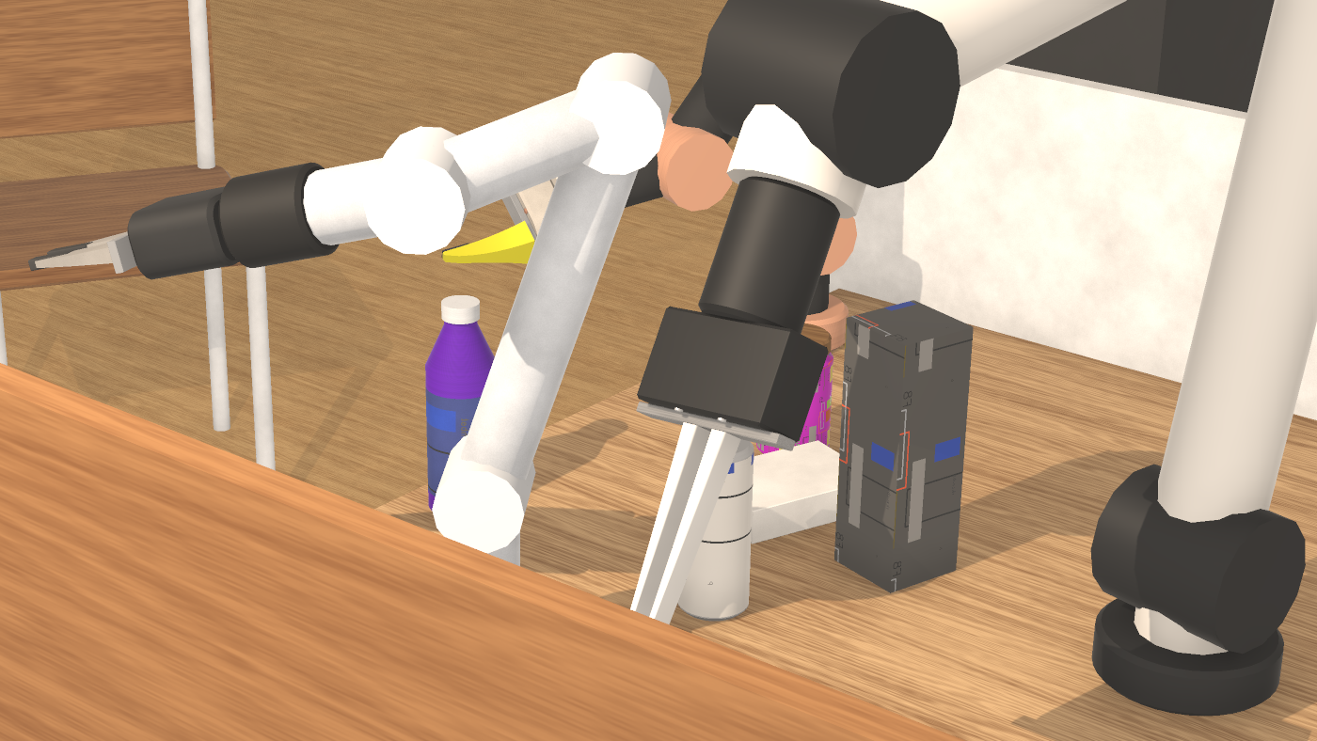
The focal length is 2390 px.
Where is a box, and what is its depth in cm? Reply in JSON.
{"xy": [902, 444], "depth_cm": 175.6}
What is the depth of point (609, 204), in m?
1.498
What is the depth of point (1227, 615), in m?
1.610
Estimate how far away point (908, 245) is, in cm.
233.8
